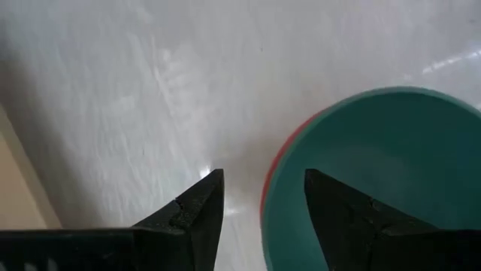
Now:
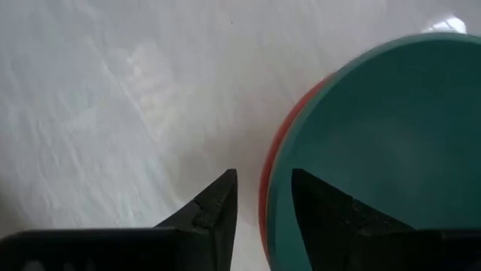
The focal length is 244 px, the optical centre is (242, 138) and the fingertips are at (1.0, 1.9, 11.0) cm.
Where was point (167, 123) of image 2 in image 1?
[195, 120]
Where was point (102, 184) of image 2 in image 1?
[141, 166]
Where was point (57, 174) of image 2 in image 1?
[109, 153]
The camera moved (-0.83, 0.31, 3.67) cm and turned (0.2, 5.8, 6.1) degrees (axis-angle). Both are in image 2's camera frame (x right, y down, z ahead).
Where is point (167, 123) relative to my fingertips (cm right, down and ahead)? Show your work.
In image 1: (195, 120)
Lens distortion: small
With the camera's turn undone = (195, 120) rotated by (-0.2, -5.8, -6.1) degrees = (167, 127)
Disparity in y = 127 − 123 = 4 px, too small to triangulate
Depth ≈ 19.6 cm
Right of the camera = (x − centre x) × depth ÷ focal length = (167 − 242) × 19.6 ÷ 244 = -6.0 cm
Down from the camera = (y − centre y) × depth ÷ focal length = (123 − 138) × 19.6 ÷ 244 = -1.2 cm
Offset = (right, down, depth) − fingertips = (-6.0, -1.2, 19.6) − (1.0, 1.9, 11.0) = (-7.0, -3.1, 8.6) cm
Between the fingers? no
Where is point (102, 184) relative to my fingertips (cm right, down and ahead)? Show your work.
In image 1: (141, 166)
Lens distortion: small
With the camera's turn undone = (141, 166) rotated by (-0.2, -5.8, -6.1) degrees = (115, 181)
Disparity in x = 115 − 102 = 13 px
Pixels from centre = 115 − 242 = -127 px
Depth = (focal length × move right − pixels from centre × move ahead) ÷ disparity = (244 × (-0.83) − (-127) × 3.67) ÷ 13 = (-202.52 − (-466.09)) ÷ 13 = 263.57 ÷ 13 = 20.3 cm
Right of the camera = (x − centre x) × depth ÷ focal length = (102 − 242) × 20.3 ÷ 244 = -11.6 cm
Down from the camera = (y − centre y) × depth ÷ focal length = (184 − 138) × 20.3 ÷ 244 = 3.8 cm
Offset = (right, down, depth) − fingertips = (-11.6, 3.8, 20.3) − (1.0, 1.9, 11.0) = (-12.6, 1.9, 9.3) cm
Between the fingers? no
